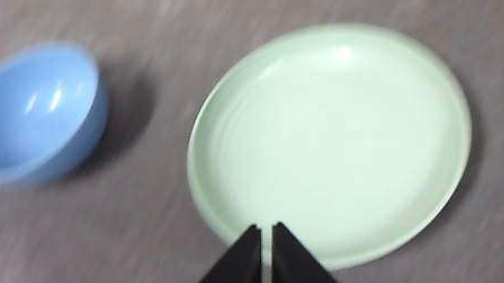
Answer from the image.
> which one closer to gripper, the blue bowl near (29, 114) or the green plate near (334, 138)? Answer in JSON.
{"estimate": "green plate"}
